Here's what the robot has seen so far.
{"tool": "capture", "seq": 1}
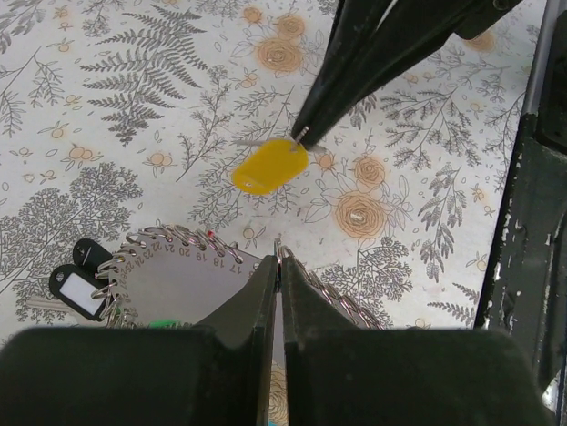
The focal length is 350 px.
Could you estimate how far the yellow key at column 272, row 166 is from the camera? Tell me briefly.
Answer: It's roughly 14.9 cm from the lens.
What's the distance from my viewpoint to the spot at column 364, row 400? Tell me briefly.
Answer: I'd estimate 2.9 cm.
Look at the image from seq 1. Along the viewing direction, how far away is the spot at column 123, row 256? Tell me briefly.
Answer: It's 19.3 cm away.
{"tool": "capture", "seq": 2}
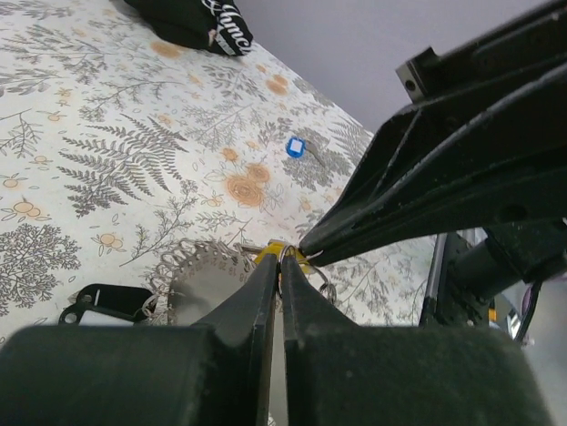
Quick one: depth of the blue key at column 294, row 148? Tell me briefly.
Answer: The blue key at column 294, row 148 sits about 48.4 cm away.
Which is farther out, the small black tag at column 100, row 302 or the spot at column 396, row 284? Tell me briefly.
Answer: It would be the spot at column 396, row 284.
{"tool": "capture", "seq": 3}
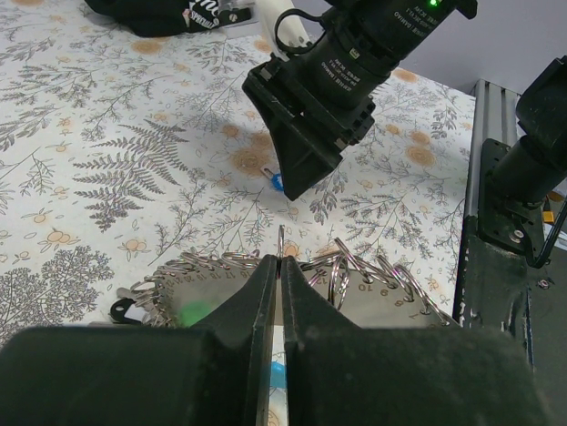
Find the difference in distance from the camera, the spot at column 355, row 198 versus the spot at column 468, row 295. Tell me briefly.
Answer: The gap is 5.8 cm.
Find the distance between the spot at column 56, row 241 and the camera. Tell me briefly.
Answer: I'd estimate 27.9 cm.
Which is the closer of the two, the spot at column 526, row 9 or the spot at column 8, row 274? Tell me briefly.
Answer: the spot at column 8, row 274
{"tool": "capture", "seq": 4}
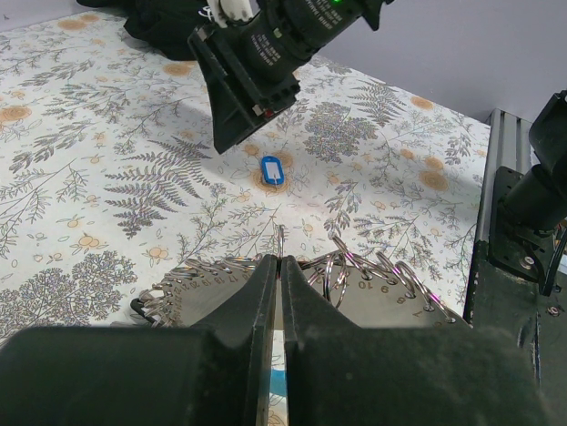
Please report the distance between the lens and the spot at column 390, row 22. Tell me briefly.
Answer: 63.0 cm.
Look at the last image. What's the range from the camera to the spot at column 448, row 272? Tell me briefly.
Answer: Its depth is about 35.6 cm.
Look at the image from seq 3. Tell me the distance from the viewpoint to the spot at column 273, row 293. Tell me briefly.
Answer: Approximately 10.9 cm.
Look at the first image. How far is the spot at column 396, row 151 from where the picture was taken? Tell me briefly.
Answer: It's roughly 30.6 cm from the lens.
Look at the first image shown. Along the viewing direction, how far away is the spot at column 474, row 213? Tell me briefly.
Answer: Its depth is about 29.1 cm.
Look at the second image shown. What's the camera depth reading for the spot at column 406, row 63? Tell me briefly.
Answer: About 15.8 cm.
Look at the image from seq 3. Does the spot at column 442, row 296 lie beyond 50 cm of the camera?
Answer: no
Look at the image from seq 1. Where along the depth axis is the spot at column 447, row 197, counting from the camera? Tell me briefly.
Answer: I'd estimate 29.4 cm.
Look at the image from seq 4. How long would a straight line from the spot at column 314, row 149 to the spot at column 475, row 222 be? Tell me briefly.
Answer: Around 21.6 cm.
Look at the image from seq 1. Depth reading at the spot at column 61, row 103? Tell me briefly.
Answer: 28.3 cm from the camera.
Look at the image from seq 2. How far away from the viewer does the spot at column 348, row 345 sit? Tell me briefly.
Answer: 3.2 cm or so.
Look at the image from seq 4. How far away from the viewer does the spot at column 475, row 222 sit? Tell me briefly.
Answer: 42.0 cm, roughly.
